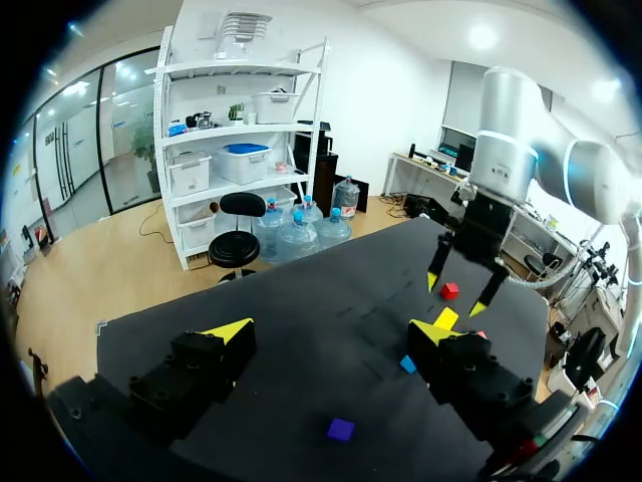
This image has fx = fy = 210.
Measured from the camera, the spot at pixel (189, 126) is 98.3 cm away.
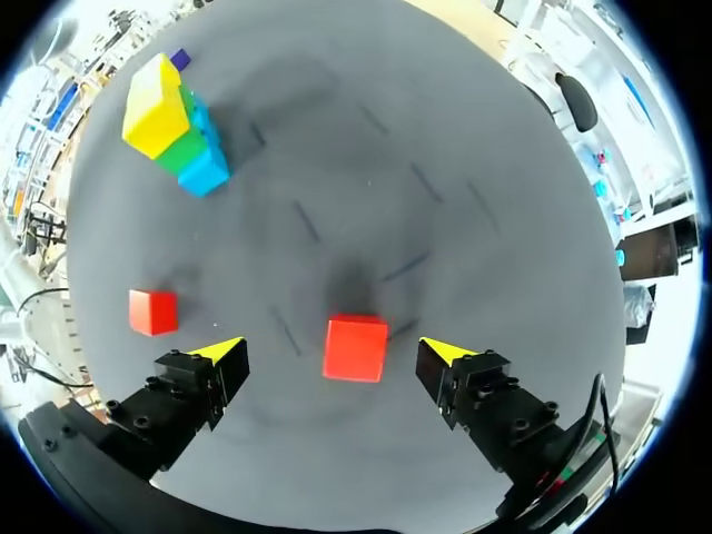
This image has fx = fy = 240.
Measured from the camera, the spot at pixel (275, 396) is 13.9 cm away.
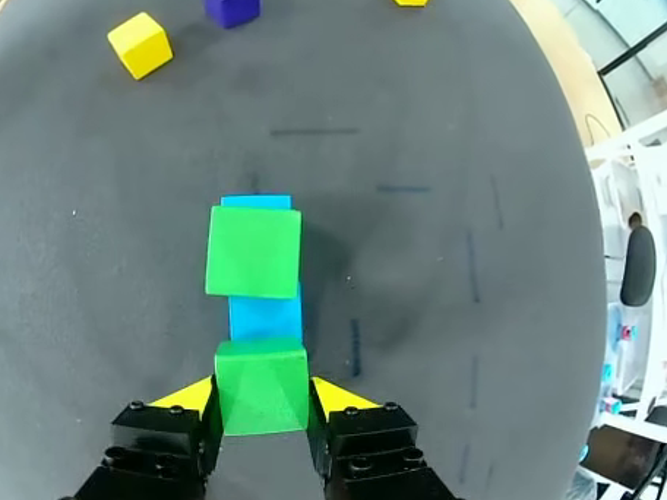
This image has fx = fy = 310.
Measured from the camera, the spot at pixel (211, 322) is 14.5 cm away.
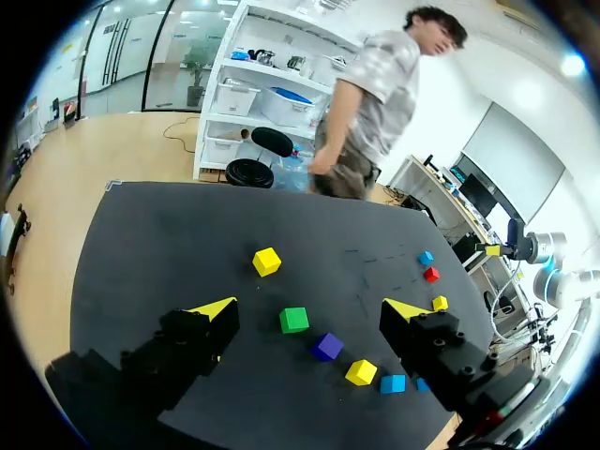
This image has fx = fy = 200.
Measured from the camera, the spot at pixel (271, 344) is 23.2 cm away.
